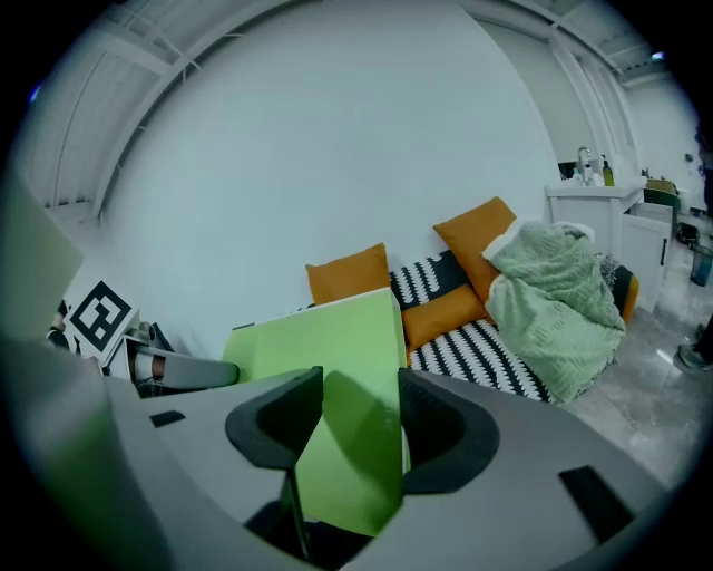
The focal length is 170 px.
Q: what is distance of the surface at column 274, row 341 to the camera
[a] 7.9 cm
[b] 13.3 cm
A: [b] 13.3 cm
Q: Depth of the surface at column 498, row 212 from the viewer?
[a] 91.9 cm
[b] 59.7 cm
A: [b] 59.7 cm
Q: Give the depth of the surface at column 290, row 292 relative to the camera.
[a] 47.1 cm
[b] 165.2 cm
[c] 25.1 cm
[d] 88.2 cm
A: [d] 88.2 cm
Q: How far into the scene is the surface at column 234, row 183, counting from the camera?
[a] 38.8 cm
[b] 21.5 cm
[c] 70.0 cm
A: [c] 70.0 cm
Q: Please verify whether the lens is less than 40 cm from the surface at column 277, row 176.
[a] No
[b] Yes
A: [a] No
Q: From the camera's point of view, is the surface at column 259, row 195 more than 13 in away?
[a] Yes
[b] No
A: [a] Yes
